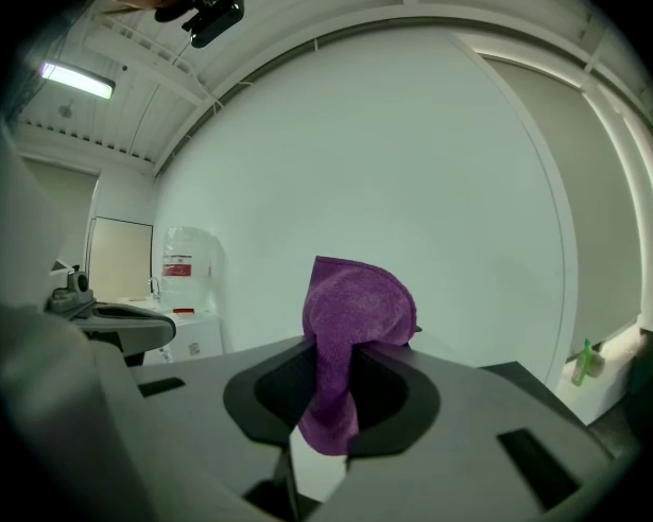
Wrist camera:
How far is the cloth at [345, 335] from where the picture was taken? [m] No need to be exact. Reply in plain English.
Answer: The depth is 0.08 meters.
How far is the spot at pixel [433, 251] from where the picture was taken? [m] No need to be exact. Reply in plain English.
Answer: The depth is 0.42 meters.
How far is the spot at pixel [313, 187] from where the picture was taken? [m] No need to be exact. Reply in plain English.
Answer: The depth is 0.59 meters.
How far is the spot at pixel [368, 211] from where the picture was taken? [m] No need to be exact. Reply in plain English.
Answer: The depth is 0.50 meters.
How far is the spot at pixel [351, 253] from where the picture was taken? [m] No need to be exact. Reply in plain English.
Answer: The depth is 0.52 meters.
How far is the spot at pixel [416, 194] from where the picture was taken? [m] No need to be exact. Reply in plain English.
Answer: The depth is 0.44 meters.
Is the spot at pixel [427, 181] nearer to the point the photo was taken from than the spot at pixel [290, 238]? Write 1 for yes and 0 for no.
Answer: 1
